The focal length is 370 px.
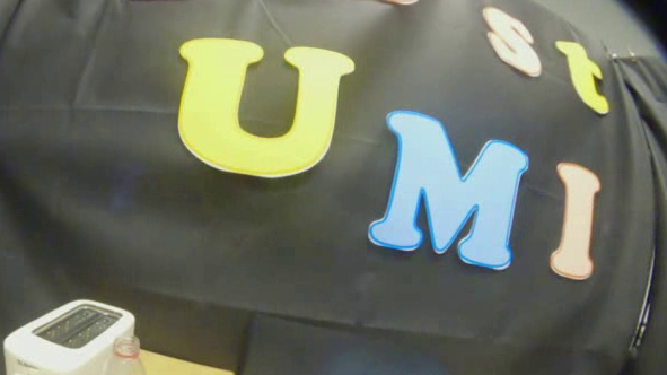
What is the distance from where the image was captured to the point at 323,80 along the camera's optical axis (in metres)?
0.74

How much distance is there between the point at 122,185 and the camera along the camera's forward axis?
2.053 ft

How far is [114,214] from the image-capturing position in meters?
0.62

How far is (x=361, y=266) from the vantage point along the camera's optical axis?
716 millimetres

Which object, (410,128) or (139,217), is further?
(410,128)

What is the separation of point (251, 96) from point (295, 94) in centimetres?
9.1

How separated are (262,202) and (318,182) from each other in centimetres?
11.9

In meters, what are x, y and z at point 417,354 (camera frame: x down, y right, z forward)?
(0.299, 0.166, 0.553)

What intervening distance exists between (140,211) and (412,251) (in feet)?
1.84

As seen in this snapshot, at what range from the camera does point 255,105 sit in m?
0.72

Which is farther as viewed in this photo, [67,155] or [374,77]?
[374,77]

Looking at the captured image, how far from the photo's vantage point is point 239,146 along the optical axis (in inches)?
26.95

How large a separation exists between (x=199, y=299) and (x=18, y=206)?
481mm

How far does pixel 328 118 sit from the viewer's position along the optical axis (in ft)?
2.38

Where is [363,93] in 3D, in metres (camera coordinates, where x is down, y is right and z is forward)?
(-0.225, 0.079, 0.753)

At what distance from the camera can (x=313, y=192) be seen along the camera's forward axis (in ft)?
2.31

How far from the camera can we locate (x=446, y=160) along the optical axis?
75.8cm

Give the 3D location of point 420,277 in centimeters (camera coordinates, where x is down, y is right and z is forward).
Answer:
(19.8, 19.4, 73.5)

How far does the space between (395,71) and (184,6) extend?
0.50 meters

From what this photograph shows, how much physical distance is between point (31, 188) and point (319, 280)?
0.66 m

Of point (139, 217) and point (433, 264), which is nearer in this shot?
point (139, 217)
